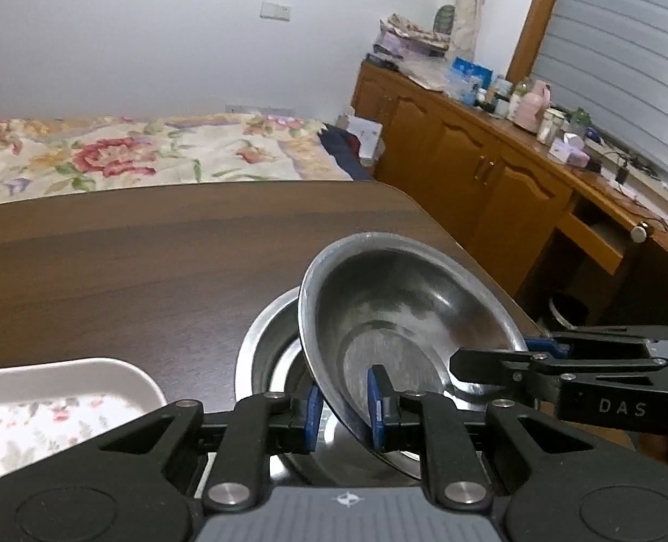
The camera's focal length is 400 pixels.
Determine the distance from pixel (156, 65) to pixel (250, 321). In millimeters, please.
1937 millimeters

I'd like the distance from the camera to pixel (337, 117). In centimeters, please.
Somewhere near 229.4 centimeters.

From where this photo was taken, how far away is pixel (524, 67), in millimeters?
It's about 1625 millimeters away.

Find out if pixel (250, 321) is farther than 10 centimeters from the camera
yes

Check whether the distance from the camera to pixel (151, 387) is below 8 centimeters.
no

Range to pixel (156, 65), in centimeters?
167.0 centimeters from the camera.

